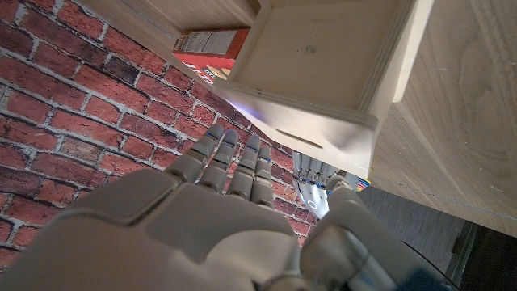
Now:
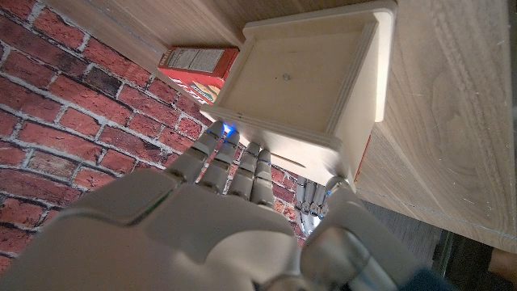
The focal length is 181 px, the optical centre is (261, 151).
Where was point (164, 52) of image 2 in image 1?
[178, 37]
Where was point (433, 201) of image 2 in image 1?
[455, 189]
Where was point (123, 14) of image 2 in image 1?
out of view
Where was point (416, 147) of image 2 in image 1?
[438, 129]
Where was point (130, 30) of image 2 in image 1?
[145, 15]
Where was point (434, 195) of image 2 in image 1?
[456, 182]
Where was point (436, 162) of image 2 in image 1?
[461, 146]
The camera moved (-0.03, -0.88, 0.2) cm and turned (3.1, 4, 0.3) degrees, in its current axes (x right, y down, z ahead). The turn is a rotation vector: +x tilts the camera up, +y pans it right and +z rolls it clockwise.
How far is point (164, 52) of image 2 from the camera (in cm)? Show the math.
In image 1: (178, 37)
Lens distortion: small, but non-square pixels can throw off triangulation
Depth by eye ≈ 33.4 cm
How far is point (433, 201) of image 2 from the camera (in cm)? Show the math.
In image 1: (455, 189)
Lens distortion: small
Corrected for the turn = (455, 189) rotated by (-3.1, -4, -0.3) degrees = (432, 195)
Parallax in y = 195 − 201 = -6 px, too small to triangulate
Depth by eye ≈ 38.0 cm
